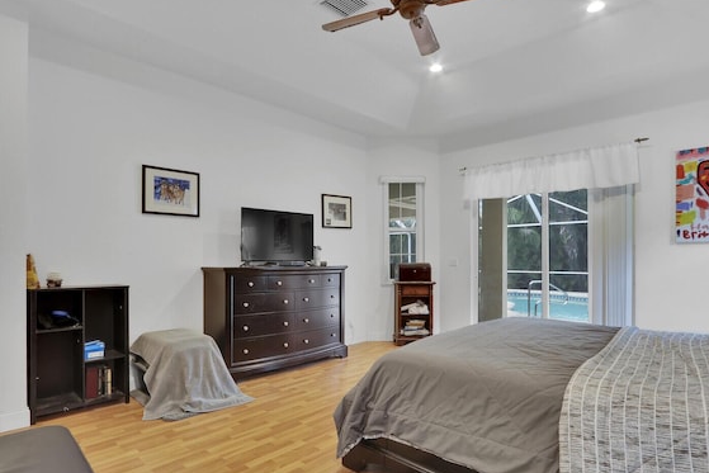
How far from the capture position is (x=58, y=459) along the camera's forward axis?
4.02 ft

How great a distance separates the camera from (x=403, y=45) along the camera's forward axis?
13.8 feet

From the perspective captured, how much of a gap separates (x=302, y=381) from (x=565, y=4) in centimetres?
396

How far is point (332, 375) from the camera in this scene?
4.14 metres

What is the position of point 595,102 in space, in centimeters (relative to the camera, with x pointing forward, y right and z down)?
(466, 261, -146)

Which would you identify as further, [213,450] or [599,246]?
[599,246]

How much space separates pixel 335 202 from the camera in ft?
18.1

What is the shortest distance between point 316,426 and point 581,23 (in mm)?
4051

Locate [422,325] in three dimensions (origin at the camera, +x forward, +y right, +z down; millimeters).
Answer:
(5555, 898, 1170)

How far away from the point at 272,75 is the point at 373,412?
3237 mm

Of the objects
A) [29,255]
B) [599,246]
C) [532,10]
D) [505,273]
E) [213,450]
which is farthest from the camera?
[505,273]

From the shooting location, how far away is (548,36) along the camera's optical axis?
4076mm

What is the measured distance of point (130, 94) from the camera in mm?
3715

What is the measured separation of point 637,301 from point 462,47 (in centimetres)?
310

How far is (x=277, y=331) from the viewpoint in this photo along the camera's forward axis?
419cm

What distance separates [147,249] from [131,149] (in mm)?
901

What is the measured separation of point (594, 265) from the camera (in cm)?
457

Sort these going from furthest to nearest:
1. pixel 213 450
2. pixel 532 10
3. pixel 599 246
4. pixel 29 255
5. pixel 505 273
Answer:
1. pixel 505 273
2. pixel 599 246
3. pixel 532 10
4. pixel 29 255
5. pixel 213 450

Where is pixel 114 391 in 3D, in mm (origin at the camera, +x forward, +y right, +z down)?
(3351, -1941, 1253)

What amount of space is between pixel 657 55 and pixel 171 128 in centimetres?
449

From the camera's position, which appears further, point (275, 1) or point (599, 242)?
point (599, 242)

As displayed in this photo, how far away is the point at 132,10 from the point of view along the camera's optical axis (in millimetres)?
3087

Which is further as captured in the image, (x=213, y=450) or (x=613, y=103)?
(x=613, y=103)
